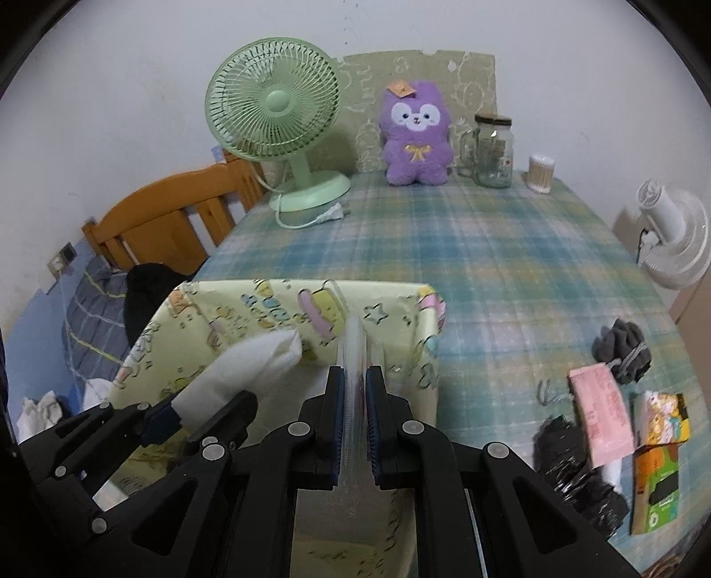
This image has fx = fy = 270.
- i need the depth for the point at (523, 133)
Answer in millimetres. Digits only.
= 422
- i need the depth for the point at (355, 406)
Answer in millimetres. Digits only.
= 124
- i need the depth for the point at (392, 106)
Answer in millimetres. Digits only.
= 405
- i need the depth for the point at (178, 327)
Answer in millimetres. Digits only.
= 181
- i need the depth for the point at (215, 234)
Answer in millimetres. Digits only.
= 710
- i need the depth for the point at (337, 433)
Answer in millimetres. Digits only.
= 79
